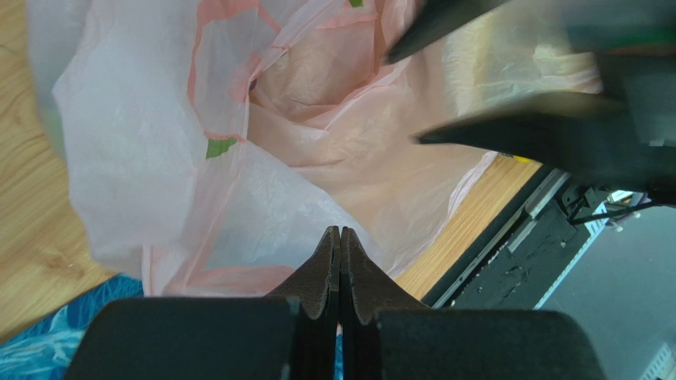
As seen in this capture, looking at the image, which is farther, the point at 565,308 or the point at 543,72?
the point at 565,308

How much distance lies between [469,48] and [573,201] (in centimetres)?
30.1

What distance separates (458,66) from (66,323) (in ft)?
1.270

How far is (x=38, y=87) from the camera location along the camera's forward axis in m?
0.241

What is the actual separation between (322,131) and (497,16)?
0.185m

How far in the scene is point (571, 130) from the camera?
0.390ft

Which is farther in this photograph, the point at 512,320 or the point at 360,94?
the point at 360,94

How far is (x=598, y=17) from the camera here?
127 millimetres

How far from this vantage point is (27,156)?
0.803ft

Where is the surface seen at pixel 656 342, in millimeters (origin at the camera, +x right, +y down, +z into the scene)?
(581, 277, 629)

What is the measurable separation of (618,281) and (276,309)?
701 millimetres

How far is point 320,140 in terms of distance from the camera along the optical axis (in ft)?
0.992

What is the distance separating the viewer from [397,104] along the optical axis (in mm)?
353

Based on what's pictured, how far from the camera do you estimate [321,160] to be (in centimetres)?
32.6

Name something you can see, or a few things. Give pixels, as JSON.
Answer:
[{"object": "film", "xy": [159, 119]}]

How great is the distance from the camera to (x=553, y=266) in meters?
0.480

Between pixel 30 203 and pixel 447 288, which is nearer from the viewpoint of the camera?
pixel 30 203

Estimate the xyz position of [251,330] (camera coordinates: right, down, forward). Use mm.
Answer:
(-8, 13, 31)
